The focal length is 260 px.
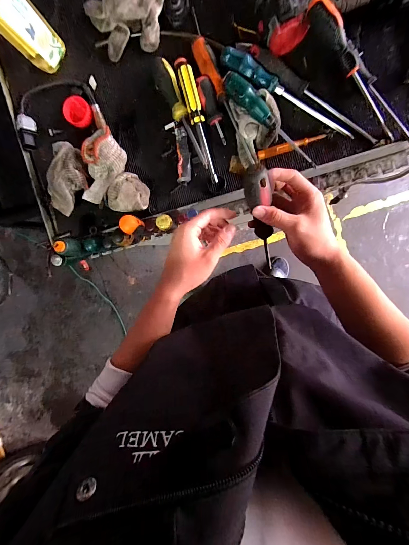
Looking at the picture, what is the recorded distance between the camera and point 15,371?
1.66 meters

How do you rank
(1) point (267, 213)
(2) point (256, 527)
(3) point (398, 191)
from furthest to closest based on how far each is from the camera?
(3) point (398, 191) → (1) point (267, 213) → (2) point (256, 527)

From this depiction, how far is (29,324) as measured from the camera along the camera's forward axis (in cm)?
162.6

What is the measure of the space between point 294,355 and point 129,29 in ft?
1.89

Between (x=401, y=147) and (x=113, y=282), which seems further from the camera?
(x=113, y=282)

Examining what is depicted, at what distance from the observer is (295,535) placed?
0.15 metres

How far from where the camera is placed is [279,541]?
5.89 inches

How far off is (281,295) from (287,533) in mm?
295

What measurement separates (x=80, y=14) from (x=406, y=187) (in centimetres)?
157.5

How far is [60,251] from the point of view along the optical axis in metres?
0.43

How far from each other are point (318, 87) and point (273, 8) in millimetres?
133

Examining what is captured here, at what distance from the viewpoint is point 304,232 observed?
32.7 centimetres

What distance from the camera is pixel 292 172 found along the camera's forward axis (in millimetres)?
334

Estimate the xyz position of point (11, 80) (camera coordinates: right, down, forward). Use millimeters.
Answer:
(-360, -360, 477)

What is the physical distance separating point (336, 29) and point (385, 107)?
0.435 feet

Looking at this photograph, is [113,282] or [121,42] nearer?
[121,42]

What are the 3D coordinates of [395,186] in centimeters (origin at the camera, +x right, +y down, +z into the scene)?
(100.9, -45.2, 134.7)

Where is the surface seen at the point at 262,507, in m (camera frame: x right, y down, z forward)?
(0.038, 0.155, 0.168)

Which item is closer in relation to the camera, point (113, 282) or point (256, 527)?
point (256, 527)

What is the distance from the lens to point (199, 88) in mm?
410

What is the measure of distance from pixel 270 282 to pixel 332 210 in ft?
3.67

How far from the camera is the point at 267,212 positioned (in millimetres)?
330

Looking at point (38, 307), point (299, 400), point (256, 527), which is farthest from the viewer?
point (38, 307)
